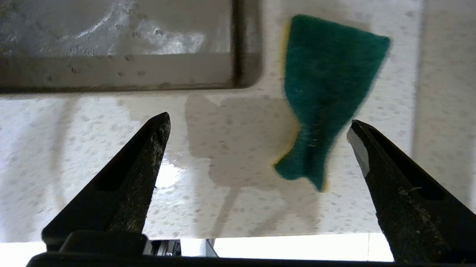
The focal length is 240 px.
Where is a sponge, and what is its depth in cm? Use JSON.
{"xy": [336, 52], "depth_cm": 14.8}
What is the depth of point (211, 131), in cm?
16.4
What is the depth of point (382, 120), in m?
0.159
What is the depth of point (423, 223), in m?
0.070
